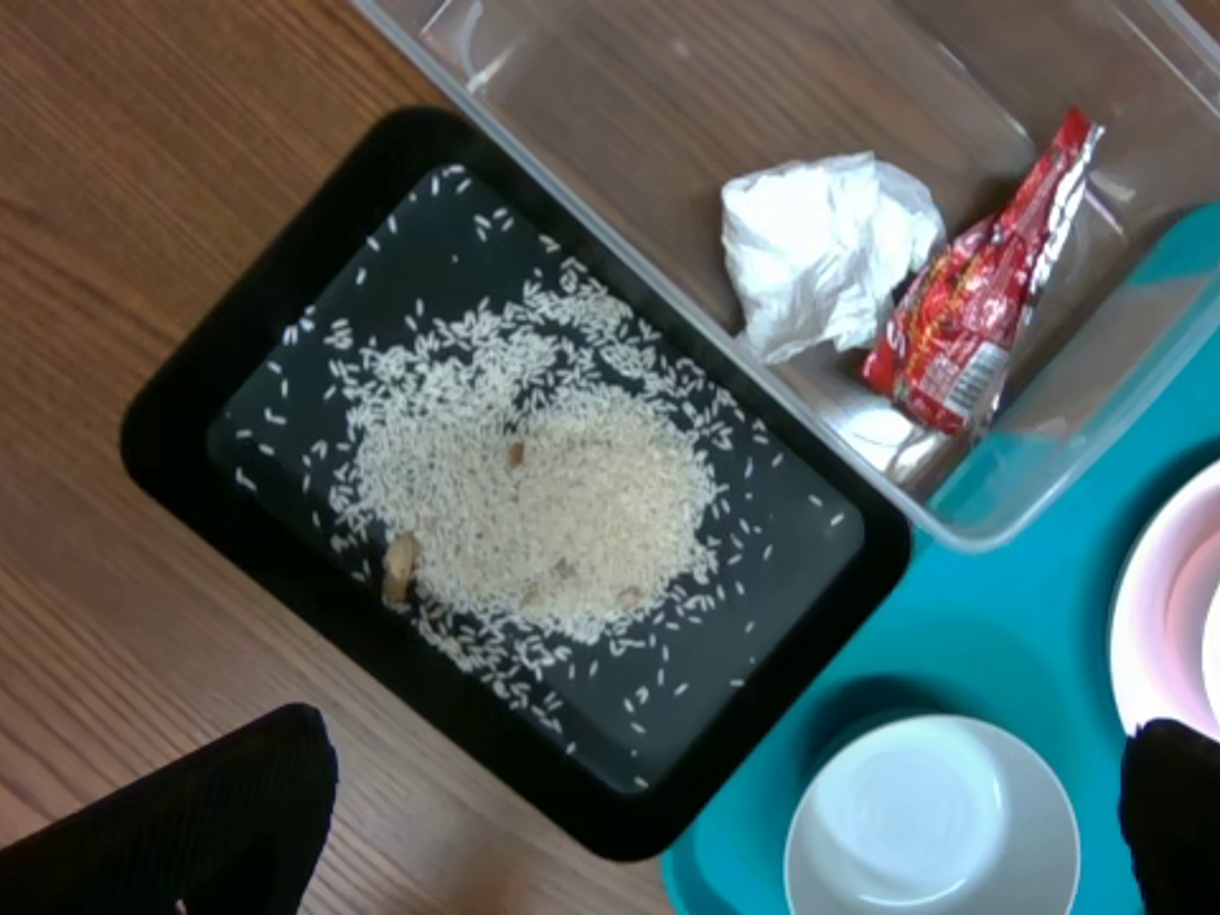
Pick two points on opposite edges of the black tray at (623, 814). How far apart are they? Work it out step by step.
Actual size ≈ 27.5 cm
Edge pixels: (257, 263), (779, 716)
Apparent size = √((779 - 257)² + (716 - 263)²) = 691 px
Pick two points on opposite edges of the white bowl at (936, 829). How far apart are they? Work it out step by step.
Actual size ≈ 11.6 cm
Edge pixels: (796, 814), (1071, 814)
Apparent size = 1071 - 796 = 275 px
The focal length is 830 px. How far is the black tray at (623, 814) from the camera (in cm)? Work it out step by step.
Depth = focal length × actual size / apparent size = 830 × 27.5 / 691 = 33.0 cm
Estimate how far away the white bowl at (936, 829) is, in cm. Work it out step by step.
Depth = focal length × actual size / apparent size = 830 × 11.6 / 275 = 35.0 cm
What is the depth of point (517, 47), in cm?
35.3
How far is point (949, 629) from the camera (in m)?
0.373
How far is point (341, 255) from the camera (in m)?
0.344
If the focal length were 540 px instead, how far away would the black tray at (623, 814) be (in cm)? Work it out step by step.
Depth = focal length × actual size / apparent size = 540 × 27.5 / 691 = 21.5 cm
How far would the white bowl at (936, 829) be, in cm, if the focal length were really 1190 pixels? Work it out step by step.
Depth = focal length × actual size / apparent size = 1190 × 11.6 / 275 = 50.2 cm
